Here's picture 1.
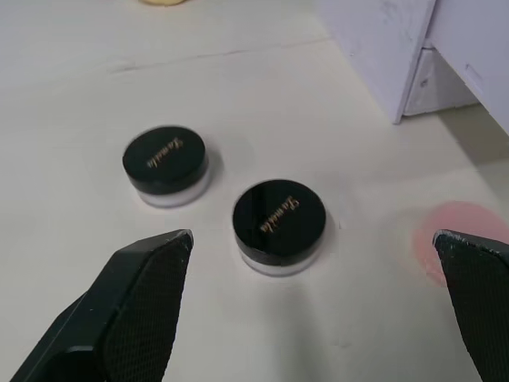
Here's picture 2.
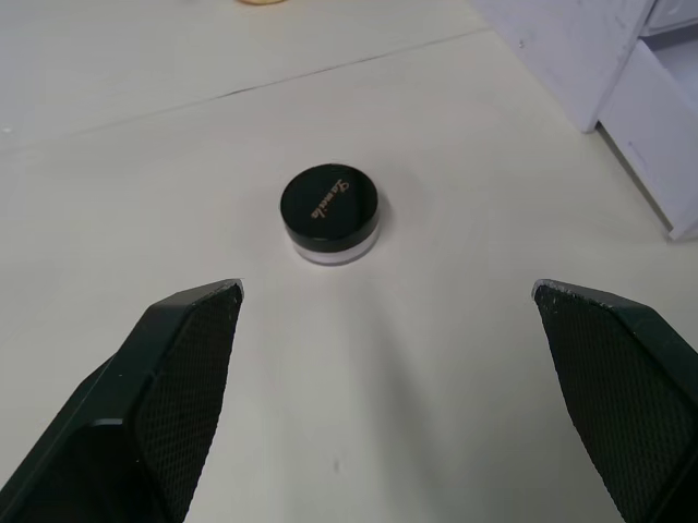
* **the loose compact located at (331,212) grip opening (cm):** 5.5
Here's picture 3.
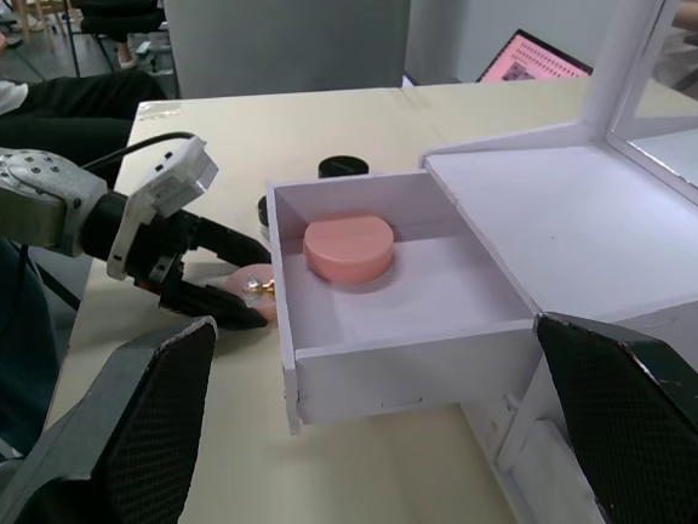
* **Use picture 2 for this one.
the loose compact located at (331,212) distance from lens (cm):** 23.7
